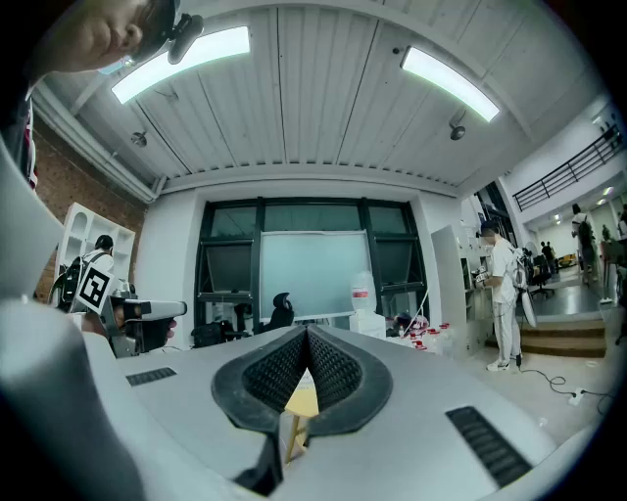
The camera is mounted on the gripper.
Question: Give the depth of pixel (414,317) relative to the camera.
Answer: Its depth is about 70.1 in.

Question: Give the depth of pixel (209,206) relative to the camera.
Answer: Its depth is about 85.3 in.

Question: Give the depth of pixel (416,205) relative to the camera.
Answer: Its depth is about 87.1 in.

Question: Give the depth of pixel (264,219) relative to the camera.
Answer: Its depth is about 88.4 in.

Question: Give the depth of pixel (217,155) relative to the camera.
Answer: Its depth is about 63.5 in.

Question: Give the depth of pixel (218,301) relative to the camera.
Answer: Its depth is about 70.7 in.

